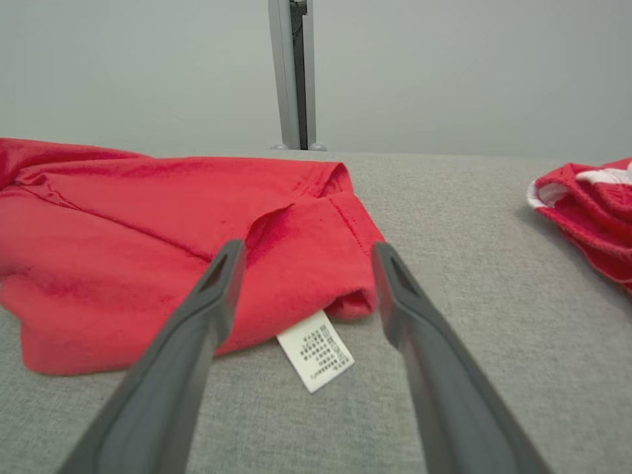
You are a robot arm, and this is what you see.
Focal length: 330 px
Question: whether the red cloth seen at 155,224 is farther from the viewer than the point at 164,99
(yes/no)
Answer: no

Question: What is the distance between the white care label seen at 315,350 and the point at 222,442, measured point to point?
Answer: approximately 5 cm

Question: Say whether the white care label seen at 315,350 is located less than 7 cm from the camera that shot this. (yes/no)
Answer: no

Question: Tell me the distance from the viewpoint to the point at 426,208.
Answer: approximately 25 cm

Question: Depth of the point at 195,121 from the viewer?
Answer: approximately 65 cm

Question: What's the distance from my viewpoint to the point at 222,442?
Answer: approximately 13 cm

Question: Distance of the point at 526,364 from camera < 30 cm? (yes/no)
Answer: yes

Question: Depth to the point at 374,139, please.
Answer: approximately 64 cm

